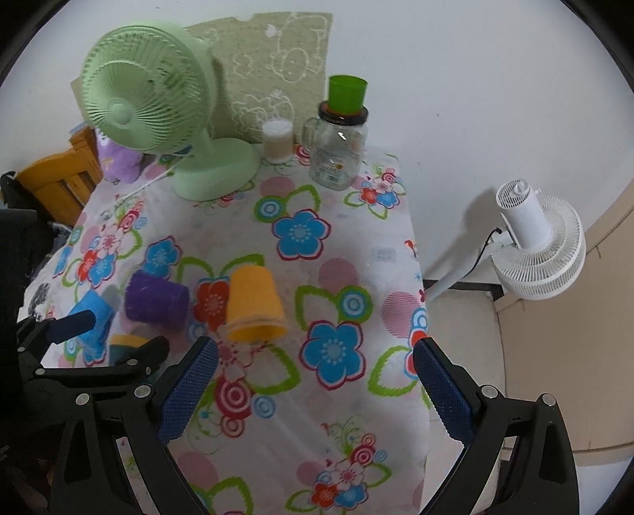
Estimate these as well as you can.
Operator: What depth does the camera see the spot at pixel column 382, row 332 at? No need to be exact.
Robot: 30 centimetres.
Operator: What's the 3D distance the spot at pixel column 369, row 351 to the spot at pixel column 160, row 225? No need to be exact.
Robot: 38 centimetres.
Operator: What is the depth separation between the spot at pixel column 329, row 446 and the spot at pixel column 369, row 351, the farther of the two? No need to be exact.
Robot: 6 centimetres.
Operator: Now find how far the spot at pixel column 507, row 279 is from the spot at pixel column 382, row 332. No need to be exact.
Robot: 40 centimetres.
